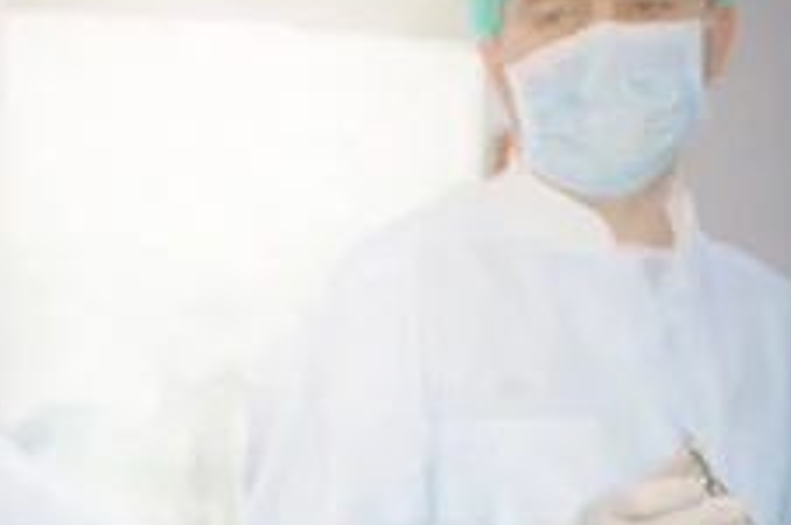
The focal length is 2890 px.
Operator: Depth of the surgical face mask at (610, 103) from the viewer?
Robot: 2.51 meters
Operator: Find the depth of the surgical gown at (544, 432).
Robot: 2.51 meters
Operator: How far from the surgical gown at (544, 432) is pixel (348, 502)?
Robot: 0.18 meters
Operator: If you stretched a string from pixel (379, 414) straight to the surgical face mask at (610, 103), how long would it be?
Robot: 0.34 meters
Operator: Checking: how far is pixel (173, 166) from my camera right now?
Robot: 2.70 meters
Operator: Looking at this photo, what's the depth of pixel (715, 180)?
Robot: 2.70 meters
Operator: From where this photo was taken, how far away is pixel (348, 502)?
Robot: 2.50 meters
